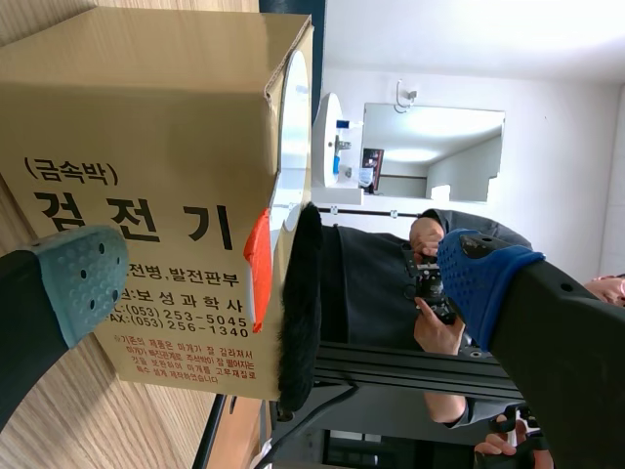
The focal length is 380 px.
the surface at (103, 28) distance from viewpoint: 14.9 cm.
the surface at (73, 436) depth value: 18.9 cm.
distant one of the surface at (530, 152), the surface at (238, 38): The surface at (530, 152).
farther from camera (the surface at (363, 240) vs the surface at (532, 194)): The surface at (532, 194).
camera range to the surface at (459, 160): 279.7 cm.
